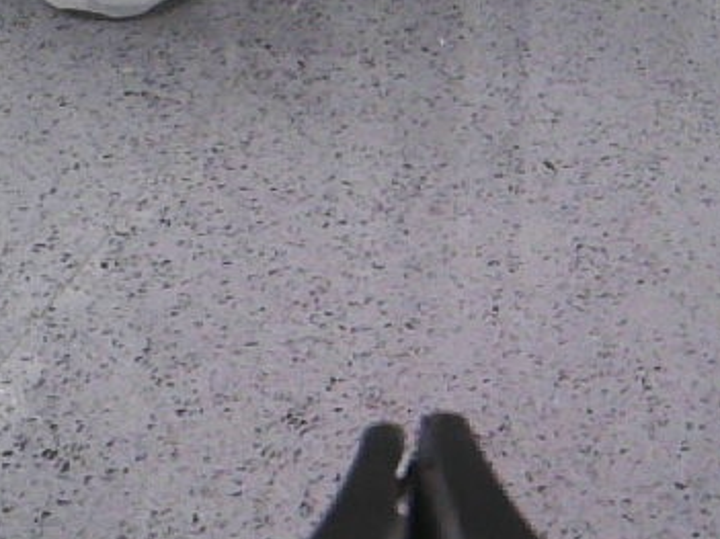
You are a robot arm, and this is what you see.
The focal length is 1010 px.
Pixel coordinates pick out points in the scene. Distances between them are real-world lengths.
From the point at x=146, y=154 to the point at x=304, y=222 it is 6.3 cm.
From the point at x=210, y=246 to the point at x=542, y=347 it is 10.8 cm.
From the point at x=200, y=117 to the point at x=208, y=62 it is 3.3 cm.
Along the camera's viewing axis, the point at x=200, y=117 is 36.3 cm out.
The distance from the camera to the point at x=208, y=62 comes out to 38.5 cm.
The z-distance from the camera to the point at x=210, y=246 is 32.2 cm.
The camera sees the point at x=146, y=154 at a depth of 35.0 cm.
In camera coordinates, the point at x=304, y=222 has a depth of 33.0 cm.
